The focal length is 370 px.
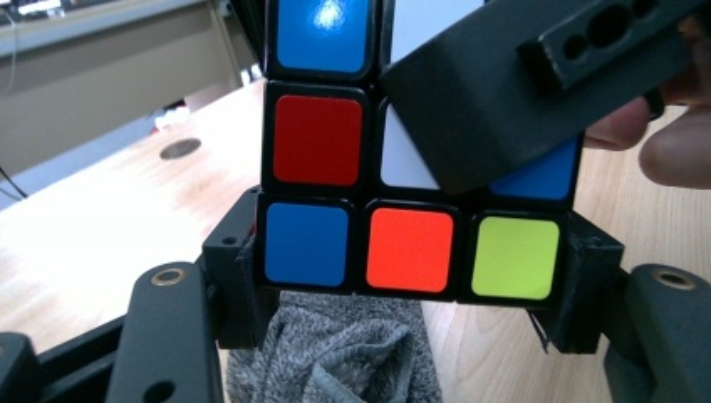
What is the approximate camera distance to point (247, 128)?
45.5 cm

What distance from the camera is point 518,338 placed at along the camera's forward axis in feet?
0.617

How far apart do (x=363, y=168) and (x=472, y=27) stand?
28 millimetres

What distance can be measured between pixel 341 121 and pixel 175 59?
5.852 ft

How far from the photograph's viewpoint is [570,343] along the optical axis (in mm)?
71

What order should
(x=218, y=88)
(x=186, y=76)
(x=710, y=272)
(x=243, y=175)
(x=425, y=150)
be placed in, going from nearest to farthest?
(x=425, y=150) < (x=710, y=272) < (x=243, y=175) < (x=186, y=76) < (x=218, y=88)

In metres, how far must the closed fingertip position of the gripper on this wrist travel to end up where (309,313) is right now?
0.079

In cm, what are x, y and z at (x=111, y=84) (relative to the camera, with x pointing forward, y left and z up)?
(139.2, 94.0, 45.0)

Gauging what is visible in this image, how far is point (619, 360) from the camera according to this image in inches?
2.53

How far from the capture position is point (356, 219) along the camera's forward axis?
0.067 meters

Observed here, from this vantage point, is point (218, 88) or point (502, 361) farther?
point (218, 88)

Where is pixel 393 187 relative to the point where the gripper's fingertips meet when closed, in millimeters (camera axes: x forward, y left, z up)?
(-46, 3, 4)

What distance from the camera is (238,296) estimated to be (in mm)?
71

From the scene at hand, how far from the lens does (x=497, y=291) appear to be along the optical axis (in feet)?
0.226

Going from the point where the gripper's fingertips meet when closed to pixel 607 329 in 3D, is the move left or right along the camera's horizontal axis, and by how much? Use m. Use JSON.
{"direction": "right", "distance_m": 0.038}

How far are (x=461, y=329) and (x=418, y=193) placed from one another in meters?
0.156

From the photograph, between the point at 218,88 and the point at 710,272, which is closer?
the point at 710,272

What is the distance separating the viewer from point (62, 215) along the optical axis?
35.1 centimetres

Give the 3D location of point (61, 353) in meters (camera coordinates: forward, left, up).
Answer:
(0.060, 0.049, -0.025)

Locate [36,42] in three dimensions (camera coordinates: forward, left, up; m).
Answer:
(1.190, 1.049, 0.521)

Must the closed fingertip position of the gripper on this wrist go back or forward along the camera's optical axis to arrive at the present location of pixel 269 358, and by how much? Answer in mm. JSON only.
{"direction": "forward", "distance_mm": 36}

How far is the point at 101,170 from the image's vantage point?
1.379 ft

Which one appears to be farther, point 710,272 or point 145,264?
point 145,264

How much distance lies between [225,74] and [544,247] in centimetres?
192.4

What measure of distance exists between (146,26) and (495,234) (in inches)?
69.03

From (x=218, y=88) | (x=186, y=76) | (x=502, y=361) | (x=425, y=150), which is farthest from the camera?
(x=218, y=88)

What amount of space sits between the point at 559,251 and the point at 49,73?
5.433 feet
